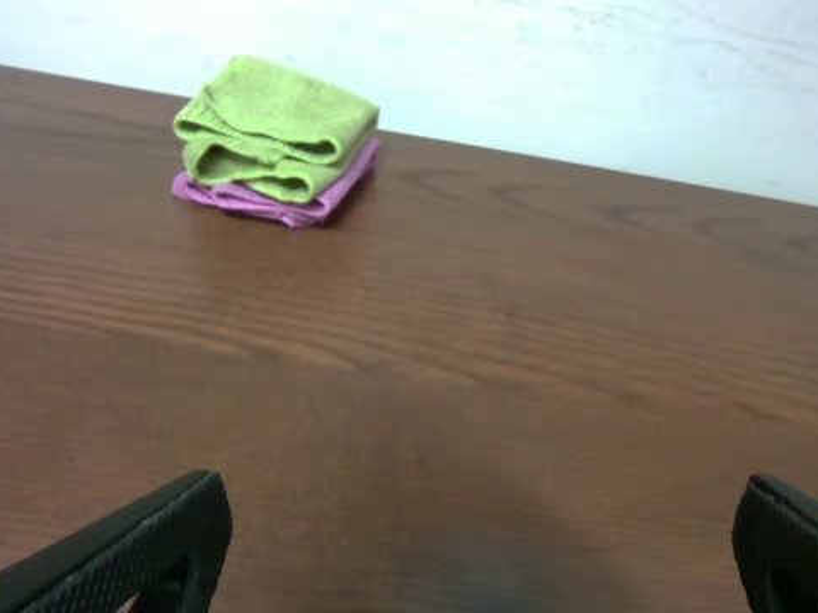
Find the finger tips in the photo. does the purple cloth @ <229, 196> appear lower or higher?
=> In the photo, the purple cloth @ <229, 196> appears higher than the finger tips.
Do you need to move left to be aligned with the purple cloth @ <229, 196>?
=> yes
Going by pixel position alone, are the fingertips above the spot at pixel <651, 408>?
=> No.
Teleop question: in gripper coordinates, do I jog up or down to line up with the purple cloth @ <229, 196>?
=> You'd move down.
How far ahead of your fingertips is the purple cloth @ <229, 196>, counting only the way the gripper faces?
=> About 329 millimeters along the axis.
